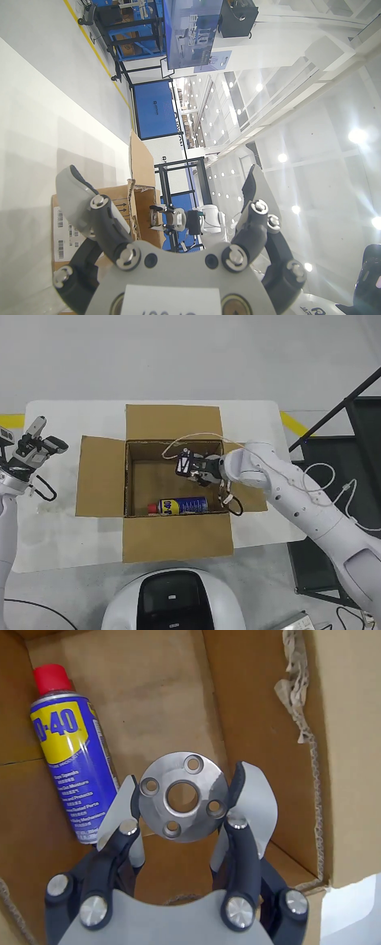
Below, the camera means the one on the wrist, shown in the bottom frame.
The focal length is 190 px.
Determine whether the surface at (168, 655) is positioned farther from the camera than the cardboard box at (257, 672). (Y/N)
Y
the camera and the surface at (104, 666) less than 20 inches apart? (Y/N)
Y
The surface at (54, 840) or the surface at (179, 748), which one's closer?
The surface at (54, 840), it seems.
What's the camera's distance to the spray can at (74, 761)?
The depth is 7.2 inches.
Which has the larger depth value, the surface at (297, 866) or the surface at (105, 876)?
The surface at (297, 866) is farther.
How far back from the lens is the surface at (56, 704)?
That's 6.7 inches.
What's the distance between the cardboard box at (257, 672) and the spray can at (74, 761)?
7.5 inches
